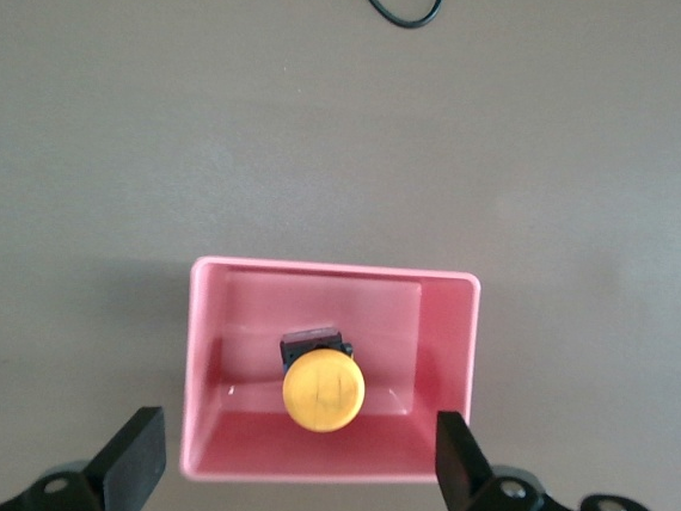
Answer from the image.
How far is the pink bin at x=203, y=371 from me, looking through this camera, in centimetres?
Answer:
24.2 centimetres.
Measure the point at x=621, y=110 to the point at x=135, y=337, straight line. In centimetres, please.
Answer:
36.2 centimetres.
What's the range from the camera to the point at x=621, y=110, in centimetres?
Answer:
32.6 centimetres.
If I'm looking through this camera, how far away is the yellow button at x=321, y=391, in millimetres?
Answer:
214 millimetres.
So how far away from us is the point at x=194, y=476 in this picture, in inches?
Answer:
8.8 inches.
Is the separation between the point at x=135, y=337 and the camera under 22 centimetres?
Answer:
No.
